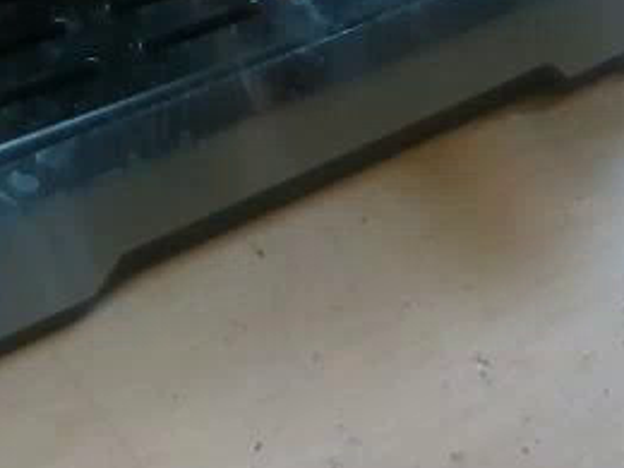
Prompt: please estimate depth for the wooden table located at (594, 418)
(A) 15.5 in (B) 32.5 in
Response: (A)

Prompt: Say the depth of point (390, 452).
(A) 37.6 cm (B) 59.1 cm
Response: (A)

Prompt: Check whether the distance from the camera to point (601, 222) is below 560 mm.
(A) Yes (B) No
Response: (A)

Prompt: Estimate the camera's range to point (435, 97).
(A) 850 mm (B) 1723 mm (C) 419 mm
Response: (C)

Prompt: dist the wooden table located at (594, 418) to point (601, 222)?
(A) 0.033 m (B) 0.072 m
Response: (B)

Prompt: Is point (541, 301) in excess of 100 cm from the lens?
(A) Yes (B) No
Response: (B)

